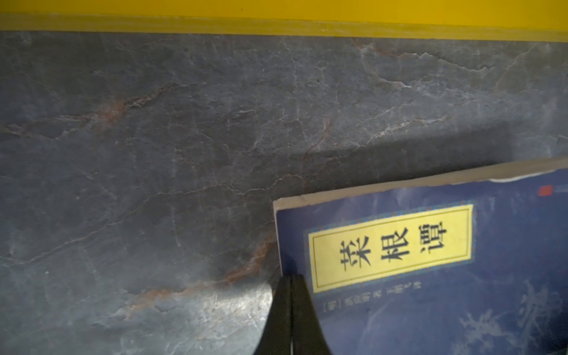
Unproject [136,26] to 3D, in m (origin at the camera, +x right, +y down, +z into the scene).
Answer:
(-0.083, -0.076, 0.109)

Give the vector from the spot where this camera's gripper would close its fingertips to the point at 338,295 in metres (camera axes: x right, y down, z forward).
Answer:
(0.027, 0.007, 0.008)

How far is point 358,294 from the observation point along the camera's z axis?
10.4cm

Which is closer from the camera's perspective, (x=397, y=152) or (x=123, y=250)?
(x=123, y=250)

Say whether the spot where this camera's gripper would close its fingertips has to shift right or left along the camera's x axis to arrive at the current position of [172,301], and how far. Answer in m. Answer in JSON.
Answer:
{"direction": "left", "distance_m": 0.066}

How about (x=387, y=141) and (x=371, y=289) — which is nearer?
(x=371, y=289)

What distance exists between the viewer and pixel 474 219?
0.108 metres

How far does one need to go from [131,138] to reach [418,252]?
168mm

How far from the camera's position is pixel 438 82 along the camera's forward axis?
0.462ft

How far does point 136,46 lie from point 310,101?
104 millimetres

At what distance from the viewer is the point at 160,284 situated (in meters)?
0.114

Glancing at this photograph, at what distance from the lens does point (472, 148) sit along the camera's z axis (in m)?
0.145

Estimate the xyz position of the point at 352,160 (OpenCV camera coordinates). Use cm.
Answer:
(4.3, -0.9, 13.1)

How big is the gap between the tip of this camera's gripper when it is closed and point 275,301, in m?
0.020

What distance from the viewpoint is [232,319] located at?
0.120 metres

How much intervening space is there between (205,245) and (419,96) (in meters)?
0.168

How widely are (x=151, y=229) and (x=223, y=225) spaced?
40 millimetres

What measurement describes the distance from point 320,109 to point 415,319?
126 mm

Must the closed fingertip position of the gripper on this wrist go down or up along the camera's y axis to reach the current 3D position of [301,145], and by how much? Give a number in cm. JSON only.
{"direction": "up", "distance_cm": 6.8}

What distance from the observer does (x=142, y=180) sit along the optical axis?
11.3cm

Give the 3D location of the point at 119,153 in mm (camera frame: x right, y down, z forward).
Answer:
(-94, -11, 112)

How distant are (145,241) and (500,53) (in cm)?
27.0

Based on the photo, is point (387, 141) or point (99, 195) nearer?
point (99, 195)

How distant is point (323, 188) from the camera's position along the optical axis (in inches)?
5.06

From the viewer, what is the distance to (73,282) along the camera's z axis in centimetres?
10.8
